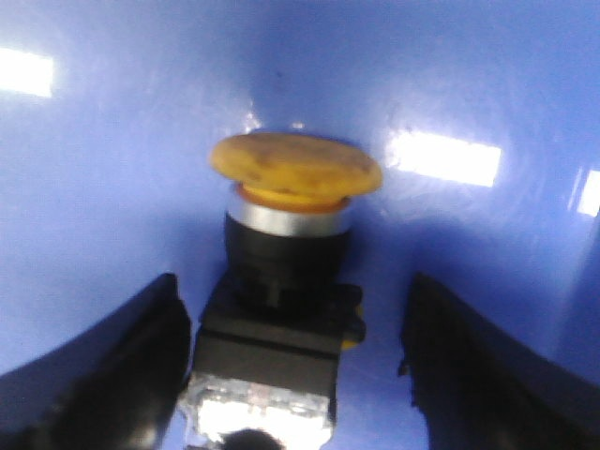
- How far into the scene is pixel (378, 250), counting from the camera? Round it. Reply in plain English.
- Pixel (378, 250) appears at a camera distance of 5 in.
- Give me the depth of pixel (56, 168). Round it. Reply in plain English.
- Pixel (56, 168) is at a depth of 5 in.
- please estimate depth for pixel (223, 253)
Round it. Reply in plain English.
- Pixel (223, 253) is at a depth of 5 in.
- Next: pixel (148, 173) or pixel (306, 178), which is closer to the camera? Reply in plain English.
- Measured from the camera, the closer of pixel (148, 173) and pixel (306, 178) is pixel (306, 178).
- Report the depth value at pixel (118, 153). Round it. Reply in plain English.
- The estimated depth of pixel (118, 153) from the camera is 5 in.
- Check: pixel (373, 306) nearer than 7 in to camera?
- Yep
